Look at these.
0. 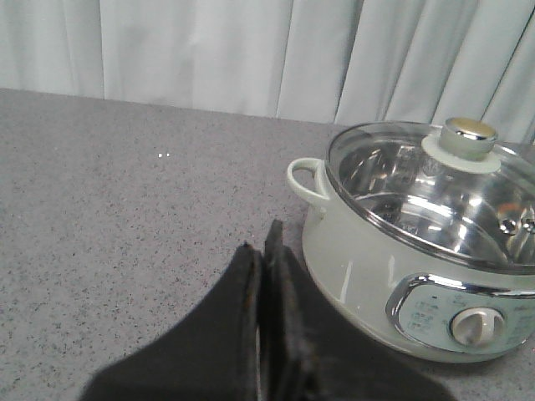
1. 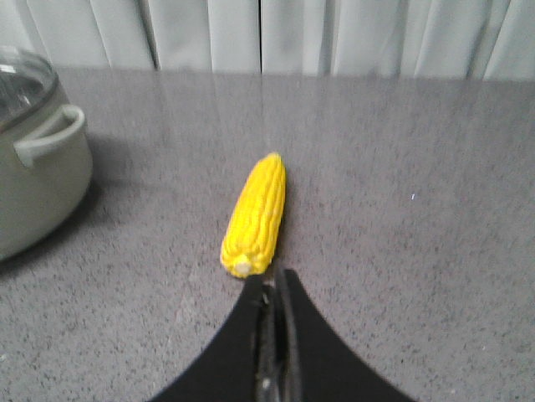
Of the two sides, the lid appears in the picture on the left.
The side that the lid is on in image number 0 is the right.
